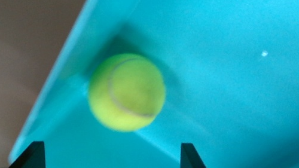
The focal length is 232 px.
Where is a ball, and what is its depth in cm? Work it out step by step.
Pixel: (126, 93)
Endpoints: (99, 120), (154, 64)
Span in the image = sqrt((154 - 99)**2 + (120 - 64)**2) = 78 px
Physical span ~ 6.7 cm
Distance from the camera = focal length * physical span / span in the image = 232 * 6.7 / 78 = 19.9 cm
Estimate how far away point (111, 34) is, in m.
0.21
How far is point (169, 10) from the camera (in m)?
0.20
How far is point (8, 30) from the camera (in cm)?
25.3
